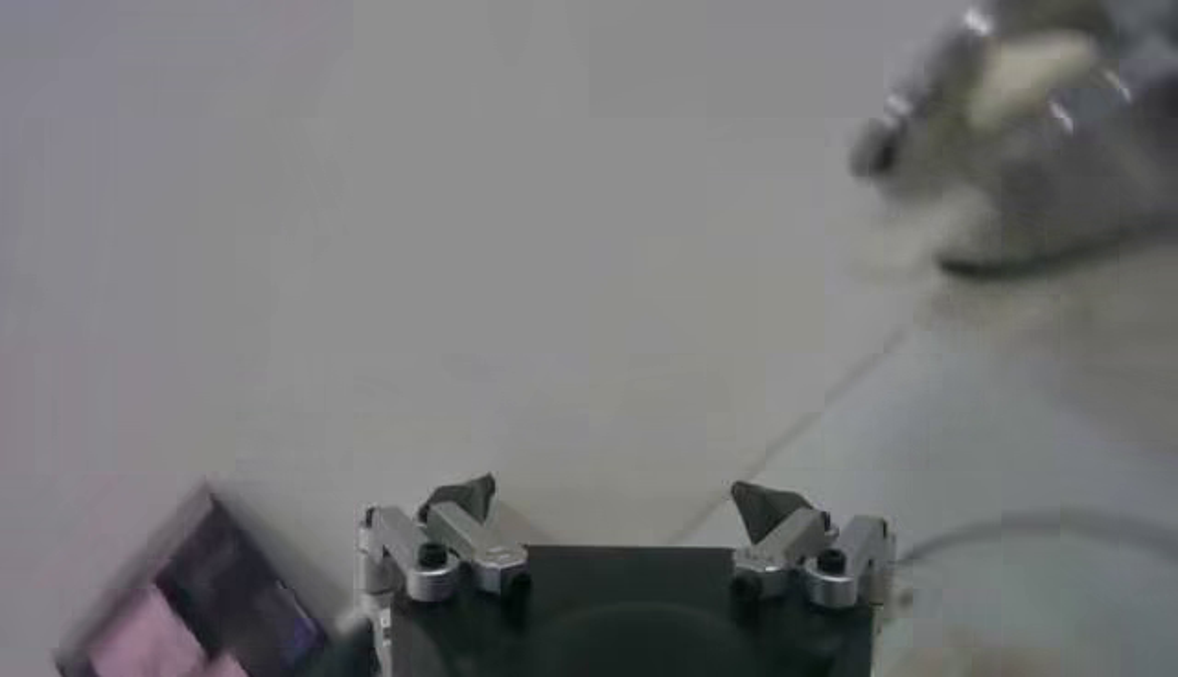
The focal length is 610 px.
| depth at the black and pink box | 730 millimeters |
